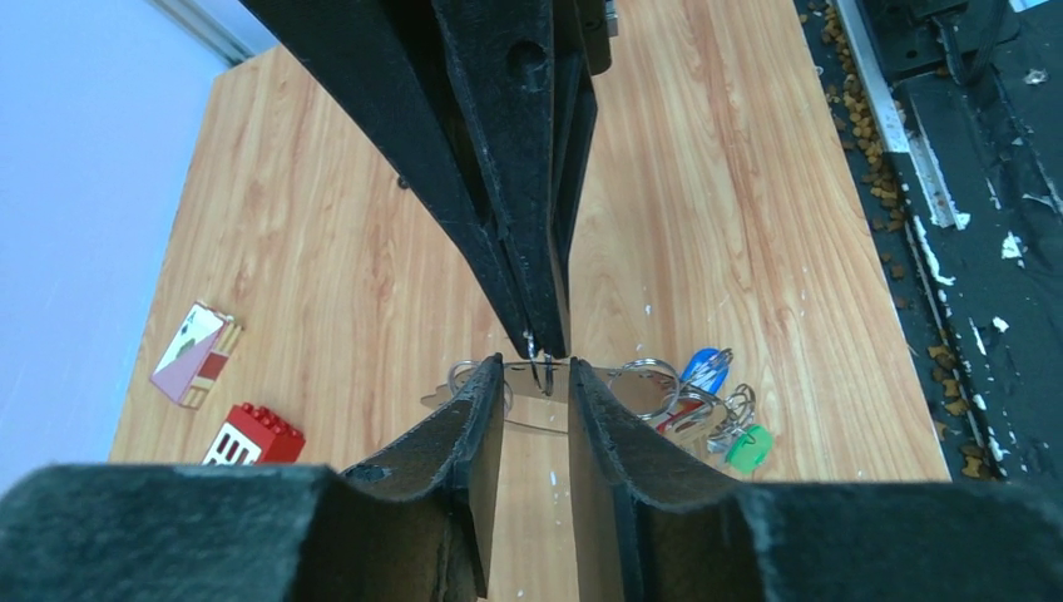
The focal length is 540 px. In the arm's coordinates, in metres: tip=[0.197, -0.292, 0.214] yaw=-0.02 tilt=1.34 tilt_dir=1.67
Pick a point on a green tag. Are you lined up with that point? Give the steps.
Green tag: at (748, 449)
Where the gripper would land, going straight down: (536, 369)
Offset right in the image ≈ 0.031 m
Offset up in the image ≈ 0.006 m, after correcting for the viewing angle (in raw pixels, the point is below the landing spot)
Image right, in the arm's axes = (cos(yaw), sin(yaw)) = (cos(-0.02), sin(-0.02)) = (1.000, -0.020)
Image up, in the arm's axes = (-sin(yaw), cos(yaw)) = (0.020, 1.000)
Move = offset right × image right + offset up × image up = 0.031 × (1.000, -0.020) + 0.006 × (0.020, 1.000) = (0.031, 0.005) m
New position = tip + move = (0.197, -0.292) + (0.031, 0.005) = (0.228, -0.287) m
Length of the move = √(0.031² + 0.005²) = 0.031 m
Lined up (within 0.02 m)? 0.031 ≥ 0.02, so no
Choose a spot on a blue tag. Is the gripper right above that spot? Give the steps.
Blue tag: at (707, 366)
Where the gripper would land, going straight down: (536, 369)
Offset right in the image ≈ 0.014 m
Offset up in the image ≈ 0.055 m
Image right, in the arm's axes = (cos(yaw), sin(yaw)) = (cos(-0.02), sin(-0.02)) = (1.000, -0.020)
Image up, in the arm's axes = (-sin(yaw), cos(yaw)) = (0.020, 1.000)
Move = offset right × image right + offset up × image up = 0.014 × (1.000, -0.020) + 0.055 × (0.020, 1.000) = (0.015, 0.055) m
New position = tip + move = (0.197, -0.292) + (0.015, 0.055) = (0.212, -0.237) m
Length of the move = √(0.015² + 0.055²) = 0.057 m
Lined up (within 0.02 m)? 0.057 ≥ 0.02, so no
